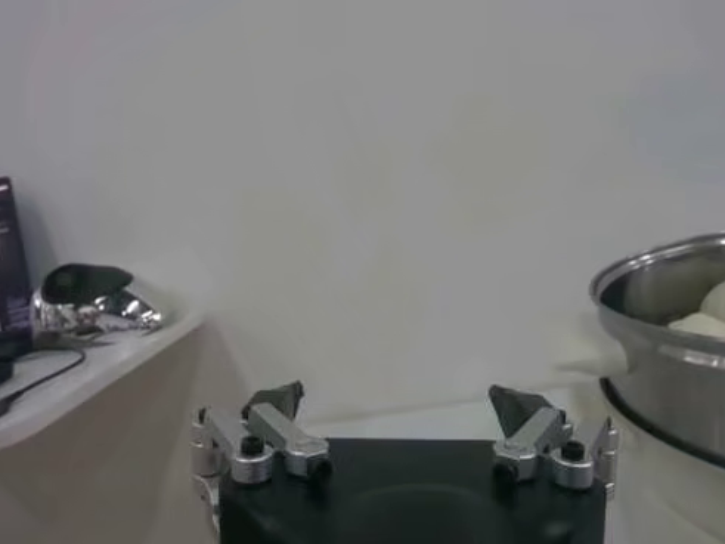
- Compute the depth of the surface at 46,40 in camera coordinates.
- 71.1cm.
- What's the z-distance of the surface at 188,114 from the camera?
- 69.7cm.
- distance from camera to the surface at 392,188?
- 67.3cm.
